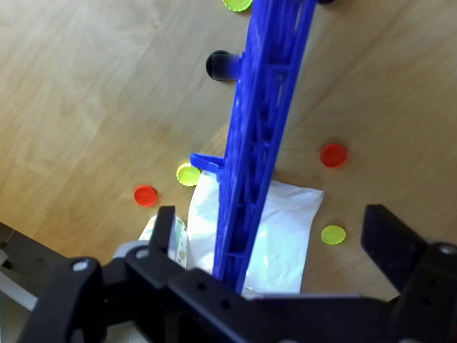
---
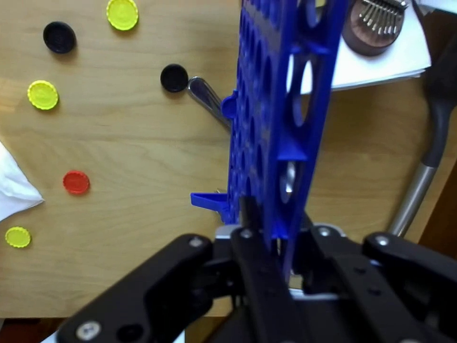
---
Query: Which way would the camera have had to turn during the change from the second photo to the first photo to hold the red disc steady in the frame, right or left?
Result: Right
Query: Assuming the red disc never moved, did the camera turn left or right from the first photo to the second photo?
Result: Right
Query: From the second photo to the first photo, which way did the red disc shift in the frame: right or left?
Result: Right
